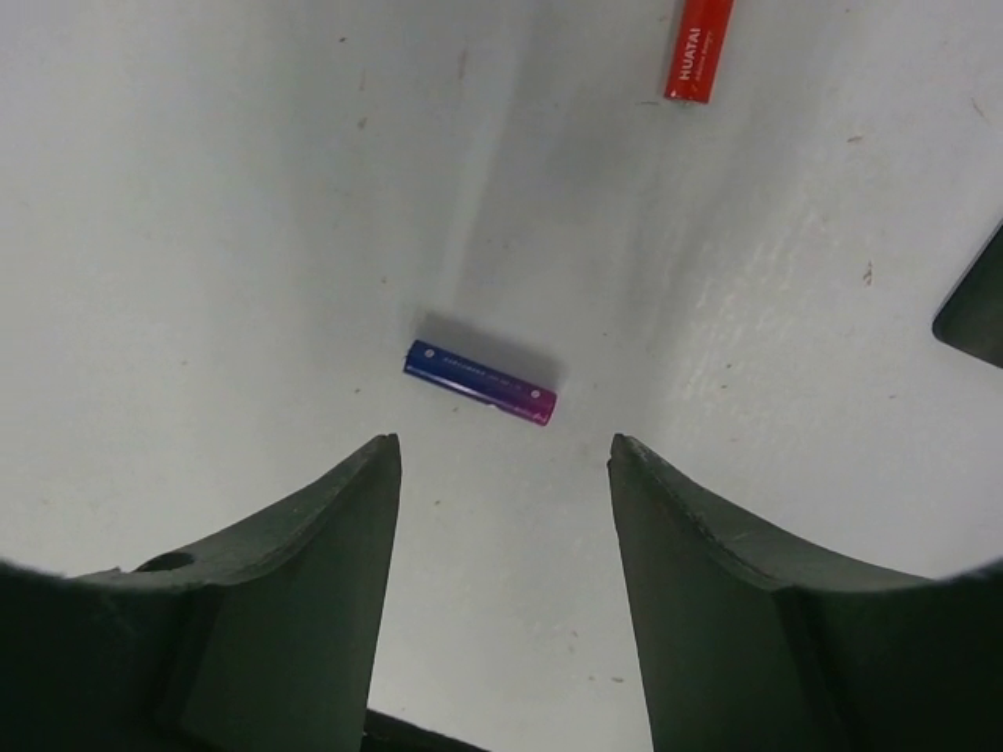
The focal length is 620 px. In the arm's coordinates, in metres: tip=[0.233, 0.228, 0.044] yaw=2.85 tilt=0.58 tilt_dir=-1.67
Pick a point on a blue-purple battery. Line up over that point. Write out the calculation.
Blue-purple battery: at (433, 364)
Going straight down, the gripper lands at: (514, 417)
Gap right in the image: about -0.022 m
Gap up in the image: about 0.014 m
Image right, in the arm's axes = (cos(yaw), sin(yaw)) = (cos(2.85), sin(2.85)) = (-0.958, 0.287)
Image up, in the arm's axes = (-sin(yaw), cos(yaw)) = (-0.287, -0.958)
Move = gap right * image right + gap up * image up = -0.022 * (-0.958, 0.287) + 0.014 * (-0.287, -0.958) = (0.017, -0.020) m
Target = tip + move = (0.233, 0.228) + (0.017, -0.020) = (0.250, 0.208) m
Length of the move = sqrt(0.017^2 + (-0.020)^2) = 0.026 m
Lined up before moving (within 0.02 m)? 0.026 >= 0.02, so no
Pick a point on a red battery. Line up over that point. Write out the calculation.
Red battery: at (691, 82)
Going straight down, the gripper lands at: (514, 417)
Gap right in the image: about 0.040 m
Gap up in the image: about 0.082 m
Image right, in the arm's axes = (cos(yaw), sin(yaw)) = (cos(2.85), sin(2.85)) = (-0.958, 0.287)
Image up, in the arm's axes = (-sin(yaw), cos(yaw)) = (-0.287, -0.958)
Move = gap right * image right + gap up * image up = 0.040 * (-0.958, 0.287) + 0.082 * (-0.287, -0.958) = (-0.062, -0.067) m
Target = tip + move = (0.233, 0.228) + (-0.062, -0.067) = (0.171, 0.161) m
Length of the move = sqrt((-0.062)^2 + (-0.067)^2) = 0.091 m
Lined up before moving (within 0.02 m)? 0.091 >= 0.02, so no
